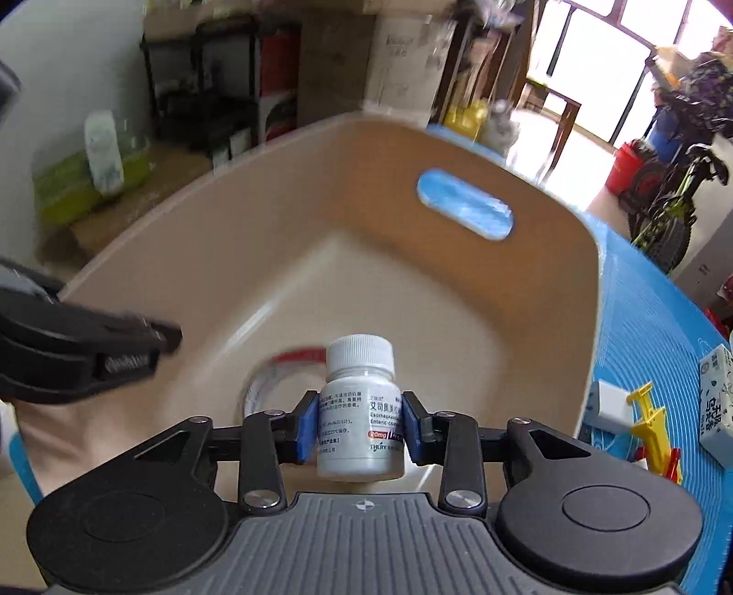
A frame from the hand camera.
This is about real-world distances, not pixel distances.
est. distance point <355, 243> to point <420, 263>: 6.1 centimeters
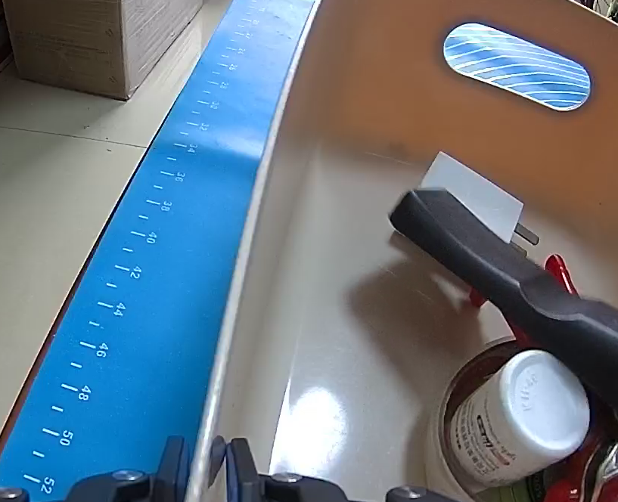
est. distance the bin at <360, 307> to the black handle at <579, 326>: 10.2 centimeters
